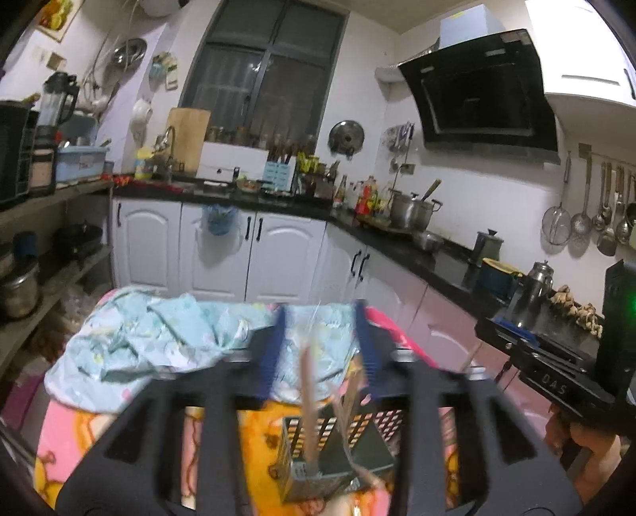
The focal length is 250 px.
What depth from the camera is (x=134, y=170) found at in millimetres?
1322

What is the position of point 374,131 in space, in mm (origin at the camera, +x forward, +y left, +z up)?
(1884, -489, 1040)

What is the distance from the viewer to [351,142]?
71.88 inches

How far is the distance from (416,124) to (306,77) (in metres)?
0.985

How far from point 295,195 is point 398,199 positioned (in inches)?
32.24

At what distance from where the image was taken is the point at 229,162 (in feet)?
5.353

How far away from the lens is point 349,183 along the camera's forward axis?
1.893 meters

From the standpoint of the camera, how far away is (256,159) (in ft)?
5.545

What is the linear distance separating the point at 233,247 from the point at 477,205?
1.345m

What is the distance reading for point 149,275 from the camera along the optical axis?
1.171 m

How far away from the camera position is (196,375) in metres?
0.067

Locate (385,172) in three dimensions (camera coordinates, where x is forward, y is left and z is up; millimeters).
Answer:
(1826, -542, 634)

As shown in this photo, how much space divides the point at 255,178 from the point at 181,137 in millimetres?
652

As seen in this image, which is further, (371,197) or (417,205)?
(371,197)

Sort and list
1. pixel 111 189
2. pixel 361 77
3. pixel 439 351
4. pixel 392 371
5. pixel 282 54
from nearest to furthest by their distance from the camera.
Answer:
pixel 392 371 → pixel 439 351 → pixel 111 189 → pixel 282 54 → pixel 361 77

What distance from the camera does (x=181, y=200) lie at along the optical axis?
1.113 metres

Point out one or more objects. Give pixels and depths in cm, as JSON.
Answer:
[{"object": "perforated utensil basket", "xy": [378, 429], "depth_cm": 22.6}, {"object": "blurred wooden chopstick", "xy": [308, 397], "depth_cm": 12.5}, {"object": "crumpled light blue cloth", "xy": [159, 330], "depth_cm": 37.5}]

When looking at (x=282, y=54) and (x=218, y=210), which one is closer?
(x=218, y=210)
